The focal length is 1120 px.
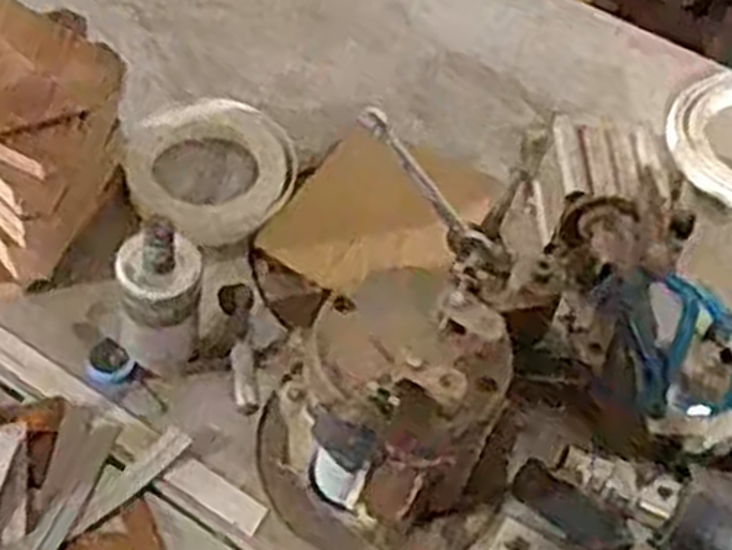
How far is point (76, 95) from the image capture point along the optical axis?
0.736 meters

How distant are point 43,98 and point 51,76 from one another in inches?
1.34

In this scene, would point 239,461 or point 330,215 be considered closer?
point 239,461

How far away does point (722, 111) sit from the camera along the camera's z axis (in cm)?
97.4

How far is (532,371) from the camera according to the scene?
792mm

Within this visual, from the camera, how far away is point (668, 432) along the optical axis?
2.280 ft

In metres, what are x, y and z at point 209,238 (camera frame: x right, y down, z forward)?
(-0.119, -0.028, 0.838)

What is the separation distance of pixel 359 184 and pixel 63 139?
26.2cm

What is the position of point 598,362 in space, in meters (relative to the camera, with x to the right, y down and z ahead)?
(0.155, 0.058, 0.773)

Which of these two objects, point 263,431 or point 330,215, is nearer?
point 263,431

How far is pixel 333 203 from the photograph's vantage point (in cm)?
88.7

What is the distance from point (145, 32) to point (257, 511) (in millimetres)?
472

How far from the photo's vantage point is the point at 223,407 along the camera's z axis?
755 mm

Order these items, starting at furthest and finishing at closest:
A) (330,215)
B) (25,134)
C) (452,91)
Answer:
1. (452,91)
2. (330,215)
3. (25,134)

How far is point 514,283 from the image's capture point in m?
0.780

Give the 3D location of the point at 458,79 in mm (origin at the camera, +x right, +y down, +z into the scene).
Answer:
(81, -174, 1006)

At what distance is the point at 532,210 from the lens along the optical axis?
89.3 cm

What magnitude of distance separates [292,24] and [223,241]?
0.938ft

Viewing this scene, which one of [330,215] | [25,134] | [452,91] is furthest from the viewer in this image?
[452,91]

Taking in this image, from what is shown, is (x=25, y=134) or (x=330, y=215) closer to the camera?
(x=25, y=134)

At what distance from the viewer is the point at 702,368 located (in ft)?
2.377

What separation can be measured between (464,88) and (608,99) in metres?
0.126

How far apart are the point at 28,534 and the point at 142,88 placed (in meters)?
0.399
